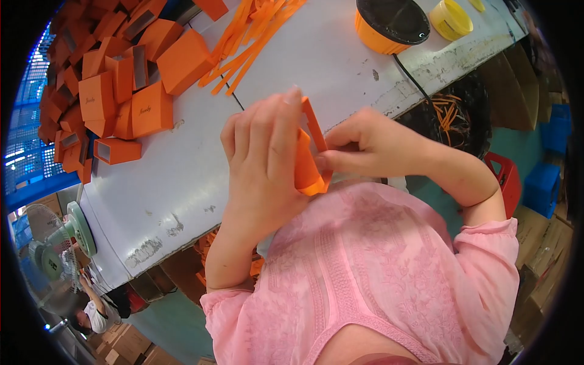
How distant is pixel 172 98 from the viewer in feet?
0.903

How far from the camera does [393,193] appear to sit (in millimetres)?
286

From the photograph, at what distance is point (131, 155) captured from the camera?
307 millimetres

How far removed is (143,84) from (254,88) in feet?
0.828

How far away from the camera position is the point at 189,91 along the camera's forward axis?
0.272 metres

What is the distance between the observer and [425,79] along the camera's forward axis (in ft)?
0.769

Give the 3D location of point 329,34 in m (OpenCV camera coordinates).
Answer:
(0.060, -0.235, 0.237)

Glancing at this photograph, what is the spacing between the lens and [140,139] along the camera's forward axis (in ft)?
0.982

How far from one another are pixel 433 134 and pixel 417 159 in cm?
51.4

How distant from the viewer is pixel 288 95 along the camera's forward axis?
118 mm

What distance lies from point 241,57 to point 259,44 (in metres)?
0.038

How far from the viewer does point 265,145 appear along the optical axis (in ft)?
0.462

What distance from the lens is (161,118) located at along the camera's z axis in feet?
0.833

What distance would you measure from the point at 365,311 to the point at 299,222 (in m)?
0.186

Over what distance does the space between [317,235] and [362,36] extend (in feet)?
1.036

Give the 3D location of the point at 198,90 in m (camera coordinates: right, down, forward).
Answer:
(-0.165, -0.152, 0.271)

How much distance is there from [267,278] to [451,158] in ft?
0.905

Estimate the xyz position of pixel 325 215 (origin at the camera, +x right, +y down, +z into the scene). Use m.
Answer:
(0.051, 0.060, 0.292)
